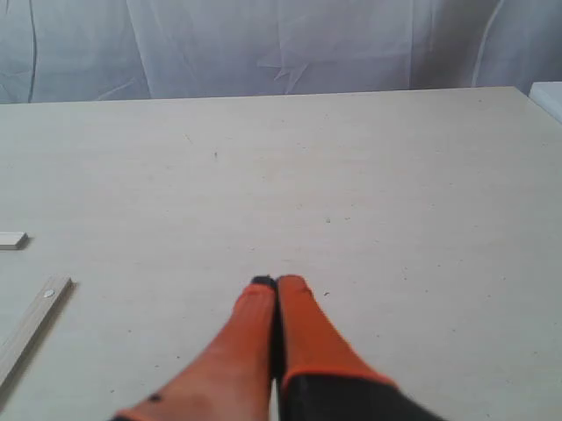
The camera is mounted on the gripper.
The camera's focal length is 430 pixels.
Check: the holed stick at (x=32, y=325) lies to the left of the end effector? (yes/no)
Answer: yes
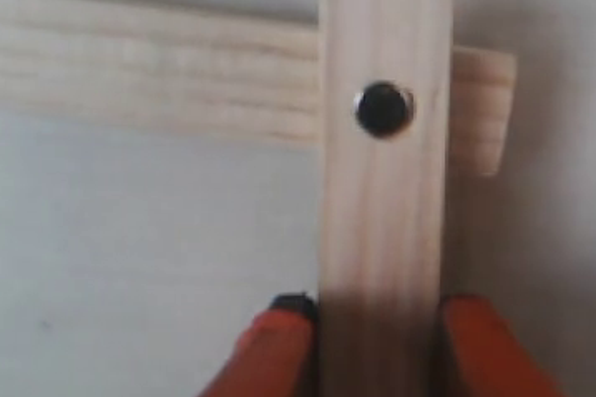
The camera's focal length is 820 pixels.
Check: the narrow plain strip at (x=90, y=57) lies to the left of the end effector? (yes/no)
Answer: yes
